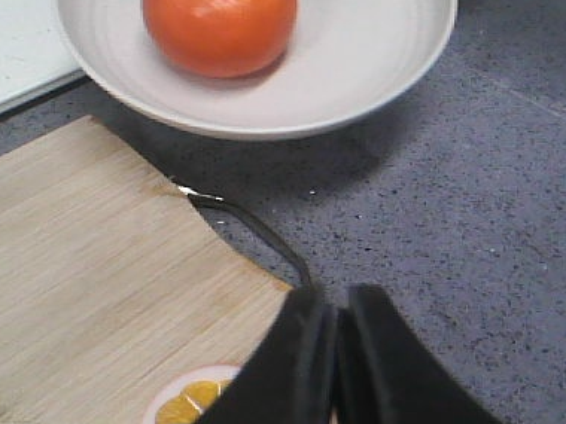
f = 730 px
<question>What's the depth to the plate at 364,36? [mm] No need to be exact. Spell it out.</question>
<answer>three hundred seventy-eight millimetres</answer>
<question>For this image, determine the depth of the point at 344,171. [mm] No need to be exact. Spell it out.</question>
<answer>three hundred ninety-four millimetres</answer>
<question>What is the depth value of the point at 483,283? [mm] No need to be exact. Spell it out.</question>
<answer>three hundred forty-five millimetres</answer>
<question>delta depth the point at 5,12 vs the orange at 221,0? [mm] No need to be exact. Spell it out.</question>
<answer>one hundred fifty-two millimetres</answer>
